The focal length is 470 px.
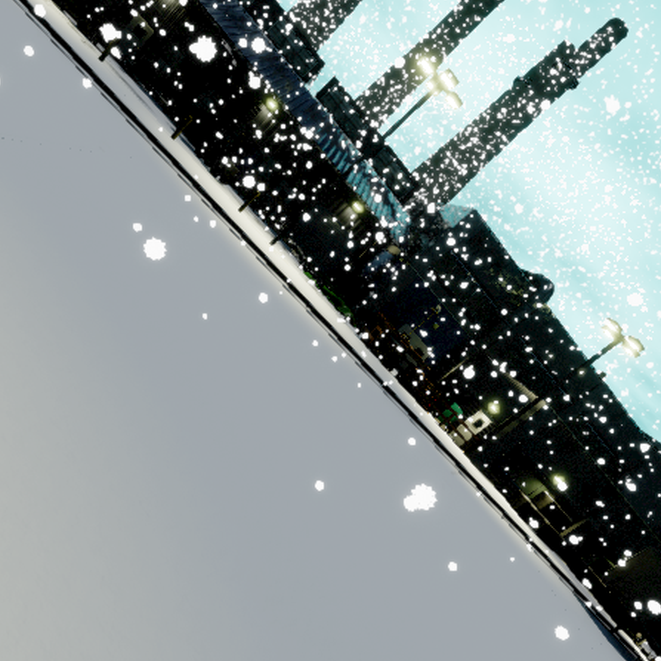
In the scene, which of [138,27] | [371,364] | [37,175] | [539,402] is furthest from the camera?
[138,27]

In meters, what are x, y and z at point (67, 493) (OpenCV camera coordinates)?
(-1.58, 0.97, 2.65)

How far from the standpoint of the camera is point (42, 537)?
7.60 ft

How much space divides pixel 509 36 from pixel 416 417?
48.2 ft

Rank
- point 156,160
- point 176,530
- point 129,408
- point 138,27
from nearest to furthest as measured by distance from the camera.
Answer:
point 176,530 < point 129,408 < point 156,160 < point 138,27

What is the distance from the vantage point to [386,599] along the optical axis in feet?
17.6

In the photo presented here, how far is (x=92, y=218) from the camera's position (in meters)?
6.19

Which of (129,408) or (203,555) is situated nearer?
(203,555)

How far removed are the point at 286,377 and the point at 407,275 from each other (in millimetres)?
23585

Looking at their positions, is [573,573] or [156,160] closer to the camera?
[156,160]

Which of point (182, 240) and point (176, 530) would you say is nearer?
point (176, 530)

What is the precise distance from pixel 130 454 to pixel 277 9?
3953 cm

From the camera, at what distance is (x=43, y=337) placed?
3.48 meters

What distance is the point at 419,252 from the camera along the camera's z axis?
31.4 metres

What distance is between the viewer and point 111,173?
866cm

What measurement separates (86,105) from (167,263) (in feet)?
22.2

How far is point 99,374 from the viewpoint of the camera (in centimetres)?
376

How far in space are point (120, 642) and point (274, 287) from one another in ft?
43.6

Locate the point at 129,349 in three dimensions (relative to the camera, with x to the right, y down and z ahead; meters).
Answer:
(-1.99, 0.19, 4.46)

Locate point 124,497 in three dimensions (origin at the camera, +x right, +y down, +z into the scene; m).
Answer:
(-1.39, 1.13, 3.02)

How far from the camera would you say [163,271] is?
709 cm

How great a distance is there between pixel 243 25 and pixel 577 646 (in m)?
34.7

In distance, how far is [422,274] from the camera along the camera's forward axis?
103 ft
